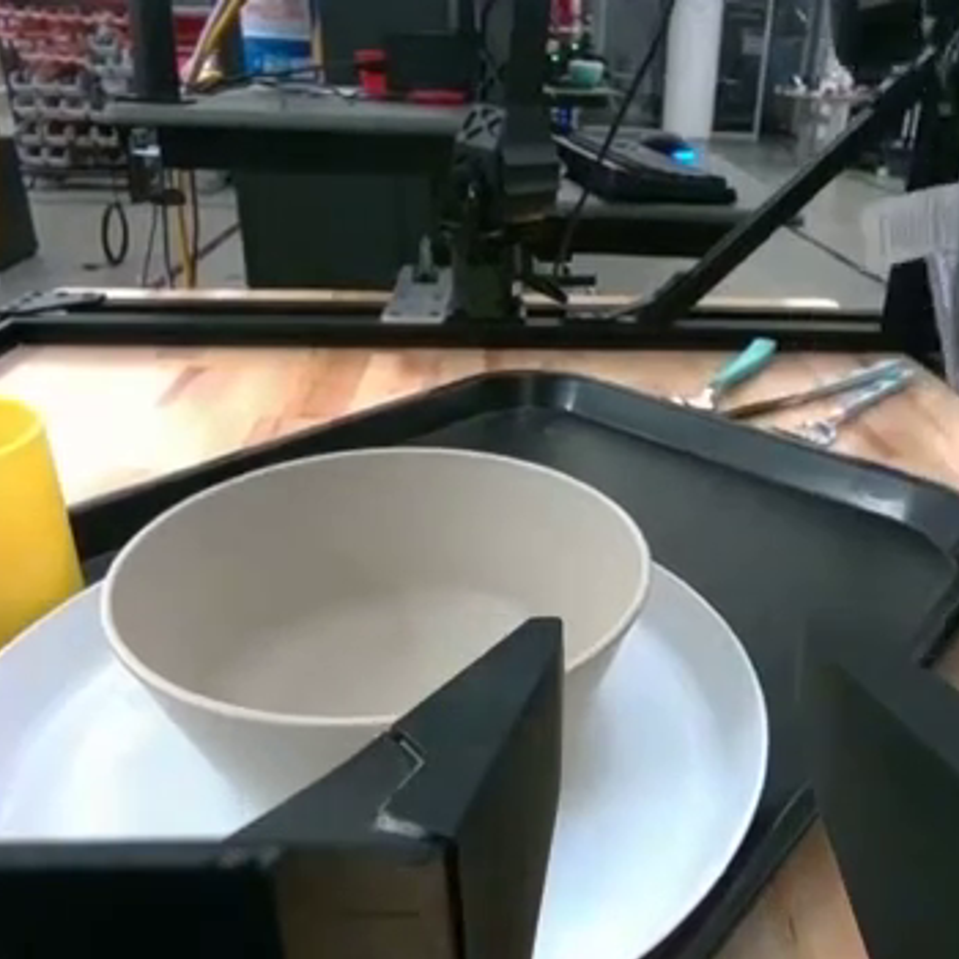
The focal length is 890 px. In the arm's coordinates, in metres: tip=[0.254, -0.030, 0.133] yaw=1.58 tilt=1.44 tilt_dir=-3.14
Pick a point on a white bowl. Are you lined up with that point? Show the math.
White bowl: at (363, 604)
Spot straight below the gripper: below the image
Offset right in the image ≈ -0.101 m
Offset up in the image ≈ 0.208 m
Image right, in the arm's axes = (cos(yaw), sin(yaw)) = (cos(1.58), sin(1.58)) = (-0.009, 1.000)
Image up, in the arm's axes = (-sin(yaw), cos(yaw)) = (-1.000, -0.009)
Move = offset right × image right + offset up × image up = -0.101 × (-0.009, 1.000) + 0.208 × (-1.000, -0.009) = (-0.207, -0.103) m
Goal = tip + move = (0.254, -0.030) + (-0.207, -0.103) = (0.047, -0.133) m
Distance to move = √((-0.207)² + (-0.103)²) = 0.231 m
Lined up (within 0.02 m)? 0.231 ≥ 0.02, so no
